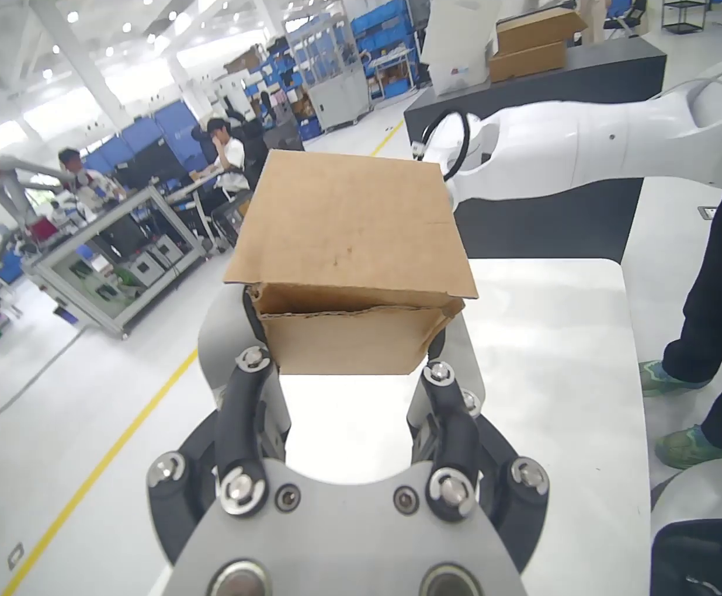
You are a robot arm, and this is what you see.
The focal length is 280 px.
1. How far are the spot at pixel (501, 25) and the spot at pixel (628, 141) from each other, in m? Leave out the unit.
0.961
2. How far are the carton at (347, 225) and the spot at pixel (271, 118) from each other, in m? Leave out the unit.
5.428
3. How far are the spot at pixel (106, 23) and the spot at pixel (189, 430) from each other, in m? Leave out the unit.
7.999
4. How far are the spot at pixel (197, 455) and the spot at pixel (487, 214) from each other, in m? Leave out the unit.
1.281
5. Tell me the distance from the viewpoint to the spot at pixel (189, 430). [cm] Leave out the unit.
142.3
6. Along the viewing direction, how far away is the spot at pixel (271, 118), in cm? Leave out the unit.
445.6
